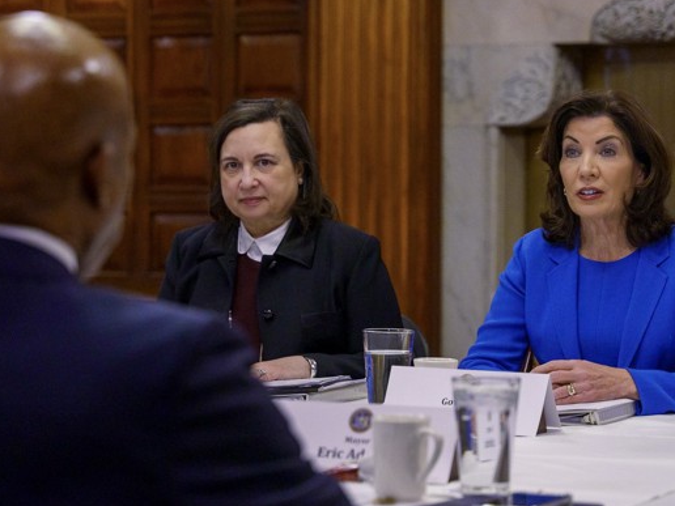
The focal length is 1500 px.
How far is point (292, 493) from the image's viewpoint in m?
1.28

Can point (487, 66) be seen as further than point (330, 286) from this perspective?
Yes

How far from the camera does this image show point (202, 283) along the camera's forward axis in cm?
381

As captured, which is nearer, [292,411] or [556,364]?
[292,411]

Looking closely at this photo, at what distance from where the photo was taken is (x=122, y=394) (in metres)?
1.18

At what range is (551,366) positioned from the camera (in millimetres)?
2986

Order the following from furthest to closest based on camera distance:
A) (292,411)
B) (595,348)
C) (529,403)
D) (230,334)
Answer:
1. (595,348)
2. (529,403)
3. (292,411)
4. (230,334)

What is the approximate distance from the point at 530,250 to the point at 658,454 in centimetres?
118

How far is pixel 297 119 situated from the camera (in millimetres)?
3909

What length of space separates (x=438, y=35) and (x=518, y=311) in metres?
2.97

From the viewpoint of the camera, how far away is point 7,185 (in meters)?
1.24

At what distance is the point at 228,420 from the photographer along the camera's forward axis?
4.00 ft

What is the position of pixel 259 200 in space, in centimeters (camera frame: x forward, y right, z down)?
(375, -20, -13)

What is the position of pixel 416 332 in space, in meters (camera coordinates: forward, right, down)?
(3.82, 0.20, 0.20)

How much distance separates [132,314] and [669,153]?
98.6 inches

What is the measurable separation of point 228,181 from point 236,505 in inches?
103

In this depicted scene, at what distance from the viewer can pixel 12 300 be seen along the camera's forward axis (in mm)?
1240

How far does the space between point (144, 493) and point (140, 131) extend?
18.3 feet

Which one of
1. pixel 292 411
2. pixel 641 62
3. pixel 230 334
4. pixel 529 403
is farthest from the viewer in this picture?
pixel 641 62

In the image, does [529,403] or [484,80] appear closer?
[529,403]

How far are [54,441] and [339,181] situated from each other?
5.16 meters

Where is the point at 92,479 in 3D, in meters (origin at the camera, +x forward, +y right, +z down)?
(1.18, -0.19, 0.18)

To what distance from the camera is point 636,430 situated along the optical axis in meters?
2.76
